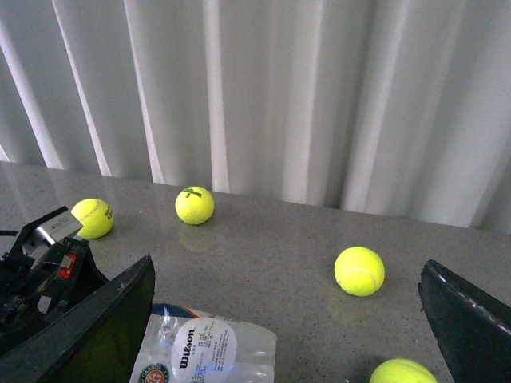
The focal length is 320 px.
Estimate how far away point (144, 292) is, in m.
0.093
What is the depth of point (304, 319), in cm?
41.8
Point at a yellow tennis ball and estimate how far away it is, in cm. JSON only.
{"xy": [94, 215], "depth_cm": 52.4}
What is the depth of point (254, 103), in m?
0.598
